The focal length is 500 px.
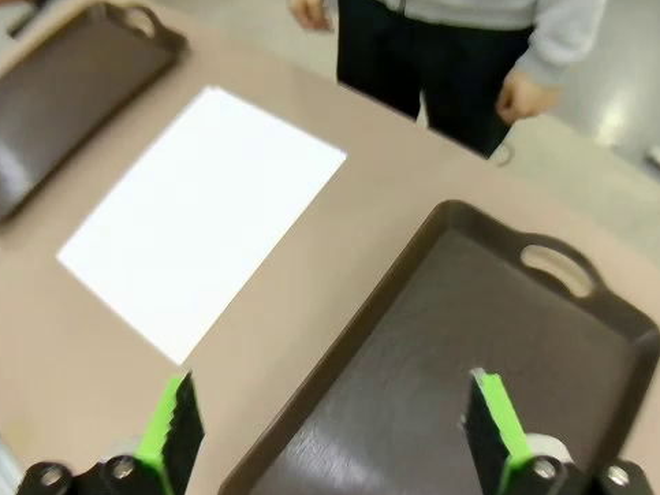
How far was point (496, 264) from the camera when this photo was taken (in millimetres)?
495

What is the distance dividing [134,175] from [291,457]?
0.38 m

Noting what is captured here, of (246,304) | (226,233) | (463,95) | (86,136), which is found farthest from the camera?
(463,95)

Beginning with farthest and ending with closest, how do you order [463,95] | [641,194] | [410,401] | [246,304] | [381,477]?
[641,194] → [463,95] → [246,304] → [410,401] → [381,477]

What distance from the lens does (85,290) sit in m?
0.51

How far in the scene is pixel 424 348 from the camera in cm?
46.1

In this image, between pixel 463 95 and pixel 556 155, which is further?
pixel 556 155

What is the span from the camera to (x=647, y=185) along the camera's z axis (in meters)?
1.62

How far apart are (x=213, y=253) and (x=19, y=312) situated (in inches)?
9.94

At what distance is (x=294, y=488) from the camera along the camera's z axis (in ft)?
1.33

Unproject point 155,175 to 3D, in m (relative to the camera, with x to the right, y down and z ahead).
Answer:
(-0.214, -0.087, 0.573)

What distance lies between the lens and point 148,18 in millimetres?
704

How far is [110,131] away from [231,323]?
330mm

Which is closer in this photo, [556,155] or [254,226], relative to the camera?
[254,226]

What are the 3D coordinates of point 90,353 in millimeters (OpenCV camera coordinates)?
(-255, 114, 477)

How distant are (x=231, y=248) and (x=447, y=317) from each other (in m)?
0.24

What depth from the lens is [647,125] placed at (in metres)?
1.76

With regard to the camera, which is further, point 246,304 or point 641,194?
point 641,194

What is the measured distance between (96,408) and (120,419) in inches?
1.22

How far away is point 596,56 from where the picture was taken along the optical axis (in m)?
1.94

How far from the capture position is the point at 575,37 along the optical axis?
0.56 metres

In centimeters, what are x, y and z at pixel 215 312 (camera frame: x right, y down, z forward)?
(-11.7, 6.7, 49.3)

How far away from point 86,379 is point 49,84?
0.48 meters
